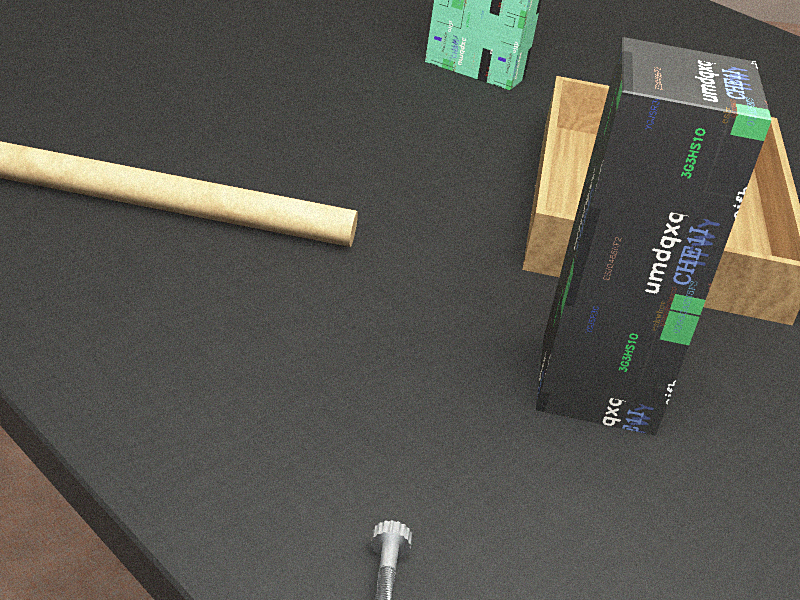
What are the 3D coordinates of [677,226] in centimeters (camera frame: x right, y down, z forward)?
(13.8, -3.6, 52.1)

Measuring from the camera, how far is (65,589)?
149.4 centimetres

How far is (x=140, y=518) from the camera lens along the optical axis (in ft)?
1.655

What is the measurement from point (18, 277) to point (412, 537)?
0.990 ft

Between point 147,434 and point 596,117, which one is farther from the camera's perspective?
point 596,117

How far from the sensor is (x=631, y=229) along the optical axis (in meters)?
0.527

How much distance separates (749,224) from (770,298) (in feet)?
0.406

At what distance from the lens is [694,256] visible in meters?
0.529

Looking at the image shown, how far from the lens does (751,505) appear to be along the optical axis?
1.850 ft

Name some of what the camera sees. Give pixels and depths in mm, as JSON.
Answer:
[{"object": "bolt", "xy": [390, 550], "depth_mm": 490}]

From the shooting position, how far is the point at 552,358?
0.581m

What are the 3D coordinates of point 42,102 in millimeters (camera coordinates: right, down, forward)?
(-282, -156, 829)

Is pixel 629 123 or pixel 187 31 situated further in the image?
pixel 187 31

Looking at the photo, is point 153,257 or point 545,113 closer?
point 153,257

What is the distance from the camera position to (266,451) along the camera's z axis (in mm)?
551

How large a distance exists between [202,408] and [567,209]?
0.345m

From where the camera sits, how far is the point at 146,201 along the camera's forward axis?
712 mm

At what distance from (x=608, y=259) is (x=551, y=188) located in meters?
0.283
